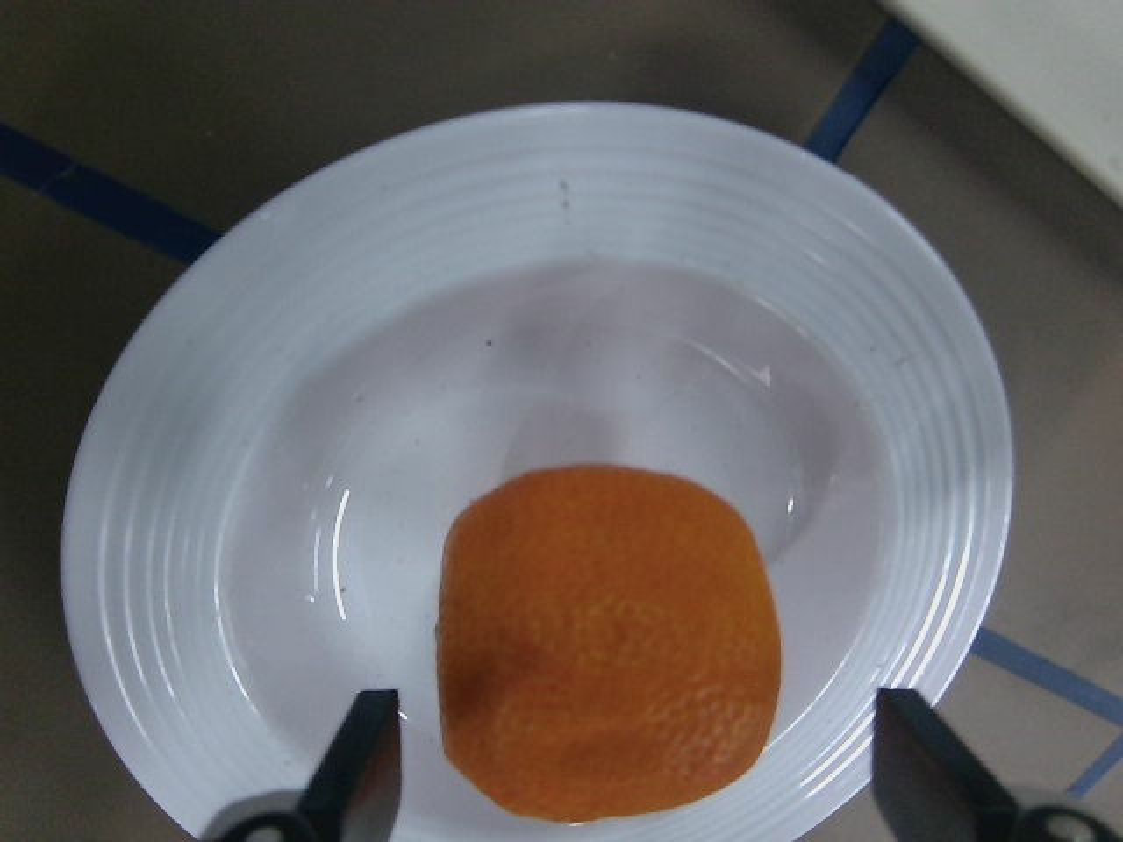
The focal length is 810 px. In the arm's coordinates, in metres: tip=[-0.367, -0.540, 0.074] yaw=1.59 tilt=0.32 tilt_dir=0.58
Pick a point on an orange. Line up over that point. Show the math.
Orange: pixel (606, 642)
Going straight down, the gripper lands at: (627, 710)
Gap right in the picture ≈ -0.003 m
Gap up in the picture ≈ 0.011 m
Picture right, in the arm's axes = (cos(yaw), sin(yaw)) = (cos(1.59), sin(1.59)) = (-0.019, 1.000)
Picture up, in the arm's axes = (-sin(yaw), cos(yaw)) = (-1.000, -0.019)
Move = gap right · picture right + gap up · picture up = -0.003 · (-0.019, 1.000) + 0.011 · (-1.000, -0.019) = (-0.011, -0.003) m
New position = tip + move = (-0.367, -0.540) + (-0.011, -0.003) = (-0.378, -0.543) m
Length of the move = √((-0.011)² + (-0.003)²) = 0.011 m
Already lined up (within 0.02 m)? 0.011 < 0.02, so yes
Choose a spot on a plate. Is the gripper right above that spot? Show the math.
Plate: pixel (195, 404)
Going straight down, the gripper lands at: (627, 710)
Gap right in the picture ≈ -0.083 m
Gap up in the picture ≈ 0.055 m
Picture right, in the arm's axes = (cos(yaw), sin(yaw)) = (cos(1.59), sin(1.59)) = (-0.019, 1.000)
Picture up, in the arm's axes = (-sin(yaw), cos(yaw)) = (-1.000, -0.019)
Move = gap right · picture right + gap up · picture up = -0.083 · (-0.019, 1.000) + 0.055 · (-1.000, -0.019) = (-0.053, -0.084) m
New position = tip + move = (-0.367, -0.540) + (-0.053, -0.084) = (-0.420, -0.624) m
Length of the move = √((-0.053)² + (-0.084)²) = 0.099 m
Lined up (within 0.02 m)? 0.099 ≥ 0.02, so no
